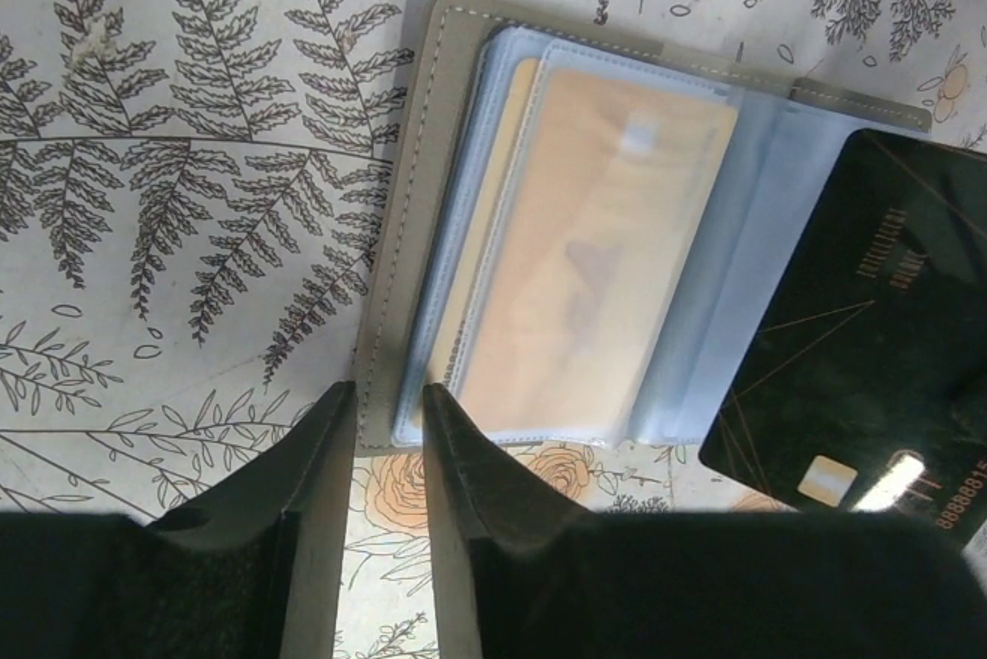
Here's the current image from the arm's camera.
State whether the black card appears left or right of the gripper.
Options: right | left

right

